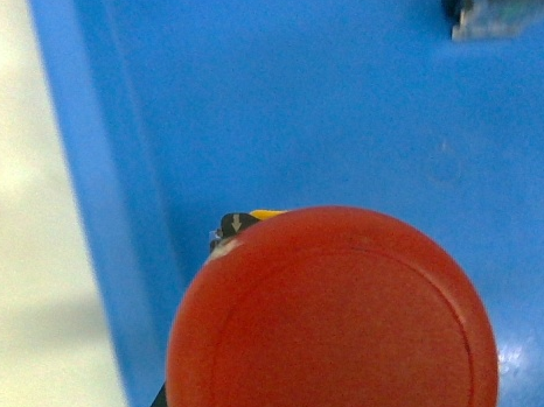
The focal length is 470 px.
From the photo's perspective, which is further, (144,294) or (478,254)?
(478,254)

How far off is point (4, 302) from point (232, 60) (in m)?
0.116

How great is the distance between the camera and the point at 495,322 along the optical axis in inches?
6.92

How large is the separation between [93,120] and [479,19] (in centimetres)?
14.5

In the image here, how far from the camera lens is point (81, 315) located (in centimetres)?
15.1

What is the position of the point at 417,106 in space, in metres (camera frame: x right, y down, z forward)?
(0.055, -0.036, 0.186)

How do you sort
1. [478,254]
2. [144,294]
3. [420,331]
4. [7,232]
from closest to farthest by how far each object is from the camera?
[420,331]
[144,294]
[7,232]
[478,254]

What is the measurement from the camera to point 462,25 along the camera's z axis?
189 millimetres

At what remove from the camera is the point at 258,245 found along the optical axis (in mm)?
62

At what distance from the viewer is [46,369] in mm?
147

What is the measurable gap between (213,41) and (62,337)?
117 millimetres

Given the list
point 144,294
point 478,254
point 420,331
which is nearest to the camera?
point 420,331

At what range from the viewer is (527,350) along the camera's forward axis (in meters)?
0.176

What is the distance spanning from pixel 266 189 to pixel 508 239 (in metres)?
0.094

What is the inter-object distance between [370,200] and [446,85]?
0.056m

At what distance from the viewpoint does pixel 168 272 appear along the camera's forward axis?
0.483ft

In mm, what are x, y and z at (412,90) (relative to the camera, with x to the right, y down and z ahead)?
(53, -43, 187)

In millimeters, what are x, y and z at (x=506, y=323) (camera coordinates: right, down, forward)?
(86, 44, 176)

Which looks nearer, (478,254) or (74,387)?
(74,387)

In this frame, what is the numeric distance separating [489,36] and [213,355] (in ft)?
0.622

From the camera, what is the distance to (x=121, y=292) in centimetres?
12.9

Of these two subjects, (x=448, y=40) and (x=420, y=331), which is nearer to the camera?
(x=420, y=331)

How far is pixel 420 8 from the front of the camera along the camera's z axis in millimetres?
194
